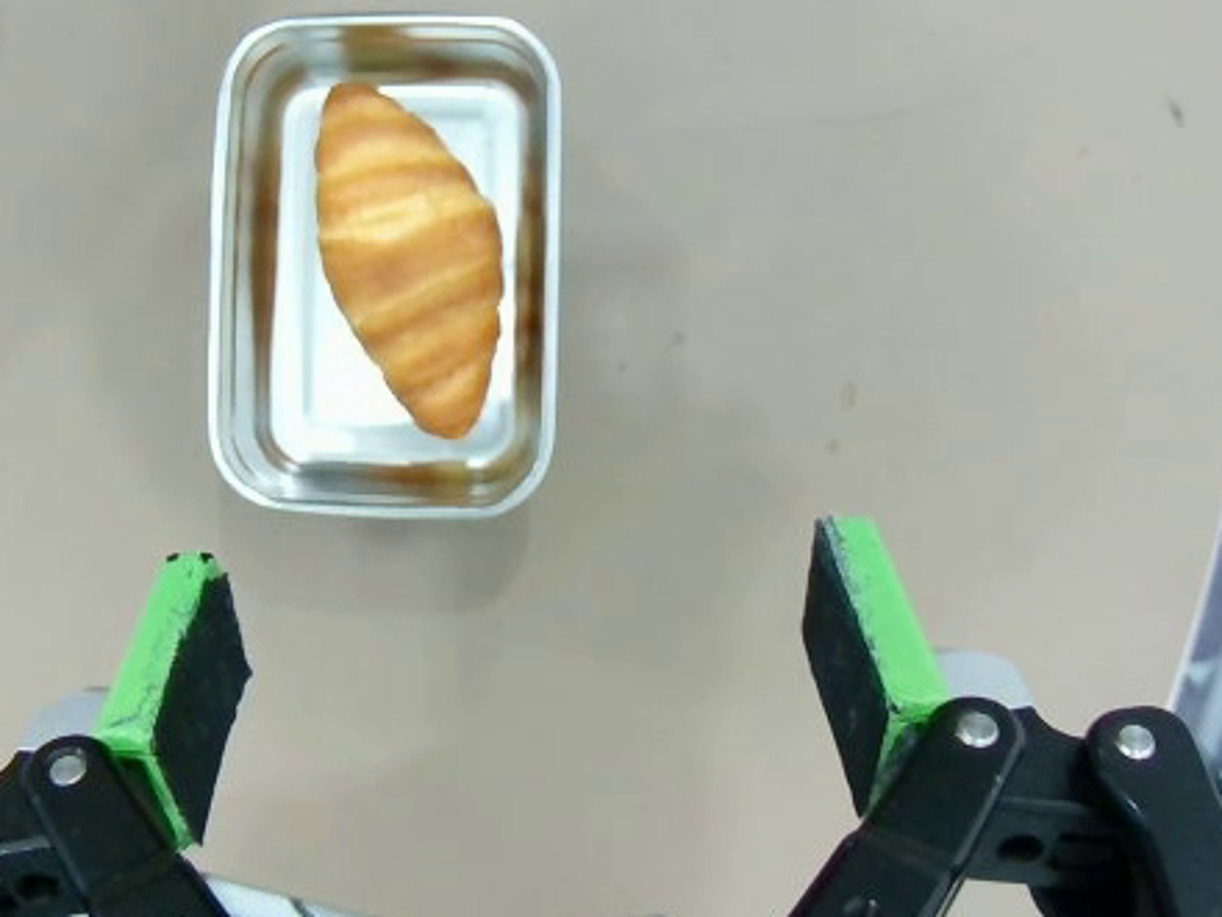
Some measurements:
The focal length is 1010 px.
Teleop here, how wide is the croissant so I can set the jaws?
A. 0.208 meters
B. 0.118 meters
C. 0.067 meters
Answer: C
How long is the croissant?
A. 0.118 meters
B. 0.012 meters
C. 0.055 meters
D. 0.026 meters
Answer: A
